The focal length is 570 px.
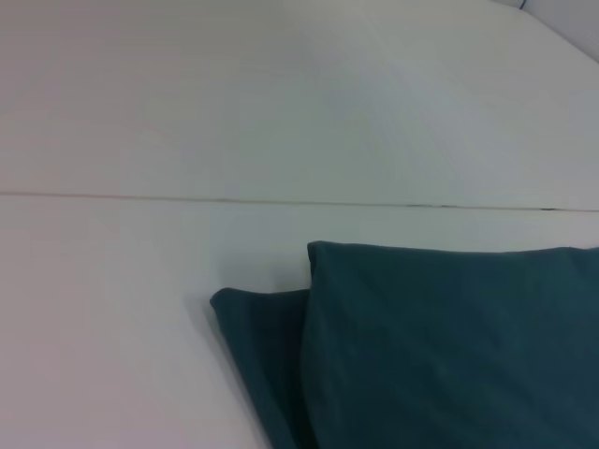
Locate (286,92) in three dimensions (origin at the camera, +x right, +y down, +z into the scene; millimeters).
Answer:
(-6, -117, 491)

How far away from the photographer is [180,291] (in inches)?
11.04

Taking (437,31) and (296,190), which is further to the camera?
(437,31)

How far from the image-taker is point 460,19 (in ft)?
2.841

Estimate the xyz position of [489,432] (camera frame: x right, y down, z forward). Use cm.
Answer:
(8.6, 9.0, 25.2)

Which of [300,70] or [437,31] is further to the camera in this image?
[437,31]

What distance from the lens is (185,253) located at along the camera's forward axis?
0.302 meters

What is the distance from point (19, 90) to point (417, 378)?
30.0cm

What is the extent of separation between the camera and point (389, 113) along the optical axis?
0.526 metres

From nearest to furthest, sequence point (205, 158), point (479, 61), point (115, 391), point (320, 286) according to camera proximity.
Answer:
point (115, 391), point (320, 286), point (205, 158), point (479, 61)

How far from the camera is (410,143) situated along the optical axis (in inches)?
19.33

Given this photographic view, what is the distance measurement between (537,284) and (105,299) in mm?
252

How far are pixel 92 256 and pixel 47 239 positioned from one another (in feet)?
0.075

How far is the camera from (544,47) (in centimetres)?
90.1

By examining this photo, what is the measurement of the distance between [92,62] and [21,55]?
0.048 m

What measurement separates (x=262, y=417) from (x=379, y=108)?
0.357m

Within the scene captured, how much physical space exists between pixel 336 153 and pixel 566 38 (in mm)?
760

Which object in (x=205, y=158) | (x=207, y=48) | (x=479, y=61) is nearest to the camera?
(x=205, y=158)

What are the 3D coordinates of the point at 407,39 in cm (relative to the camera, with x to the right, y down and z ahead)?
(14.2, -23.5, 71.4)

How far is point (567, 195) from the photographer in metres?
0.513

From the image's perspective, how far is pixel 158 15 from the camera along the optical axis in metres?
0.529

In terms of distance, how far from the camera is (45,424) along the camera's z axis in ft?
0.694

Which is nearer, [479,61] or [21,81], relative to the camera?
[21,81]
